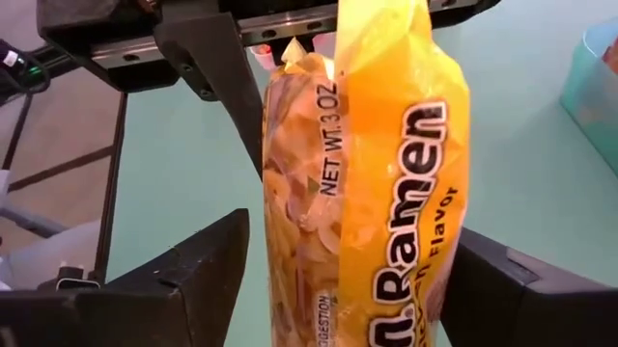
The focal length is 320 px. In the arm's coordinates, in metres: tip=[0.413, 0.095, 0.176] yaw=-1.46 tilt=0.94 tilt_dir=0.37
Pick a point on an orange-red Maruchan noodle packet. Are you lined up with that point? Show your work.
Orange-red Maruchan noodle packet: at (368, 114)
Where the gripper would land, going straight down: (391, 303)
Error right in the picture ≈ 0.020 m (measured in the arm's xy plane; from this camera angle, the point appears left of the landing spot)
Error up in the picture ≈ 0.002 m
Picture right, in the arm's axes = (cos(yaw), sin(yaw)) = (cos(-1.46), sin(-1.46)) = (0.111, -0.994)
Picture up, in the arm's axes = (-sin(yaw), cos(yaw)) = (0.994, 0.111)
Move = error right · picture right + error up · picture up = 0.020 · (0.111, -0.994) + 0.002 · (0.994, 0.111) = (0.004, -0.020) m
Goal = tip + move = (0.413, 0.095) + (0.004, -0.020) = (0.417, 0.075) m
Distance to move = √(0.004² + (-0.020)²) = 0.02040 m
Lined up (within 0.02 m)? 0.02040 ≥ 0.02, so no
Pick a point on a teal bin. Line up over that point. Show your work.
Teal bin: at (589, 99)
Where the gripper would land, going straight down: (391, 303)
Error right in the picture ≈ 0.175 m
Error up in the picture ≈ 0.139 m
Picture right, in the arm's axes = (cos(yaw), sin(yaw)) = (cos(-1.46), sin(-1.46)) = (0.111, -0.994)
Picture up, in the arm's axes = (-sin(yaw), cos(yaw)) = (0.994, 0.111)
Move = error right · picture right + error up · picture up = 0.175 · (0.111, -0.994) + 0.139 · (0.994, 0.111) = (0.158, -0.159) m
Goal = tip + move = (0.413, 0.095) + (0.158, -0.159) = (0.571, -0.064) m
Distance to move = √(0.158² + (-0.159)²) = 0.224 m
Lined up already (within 0.02 m)? 0.224 ≥ 0.02, so no
